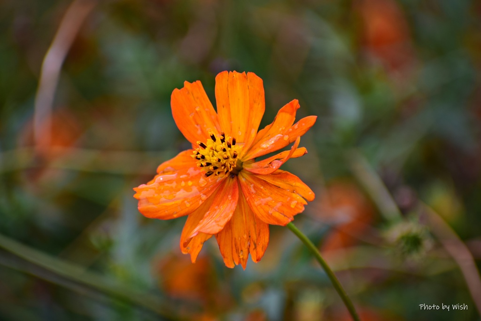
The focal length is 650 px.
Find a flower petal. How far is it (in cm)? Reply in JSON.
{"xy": [175, 189], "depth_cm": 18.6}
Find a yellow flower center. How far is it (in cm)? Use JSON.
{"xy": [219, 156], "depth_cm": 19.3}
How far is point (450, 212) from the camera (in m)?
0.272
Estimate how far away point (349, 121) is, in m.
0.287
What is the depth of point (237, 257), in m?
0.175
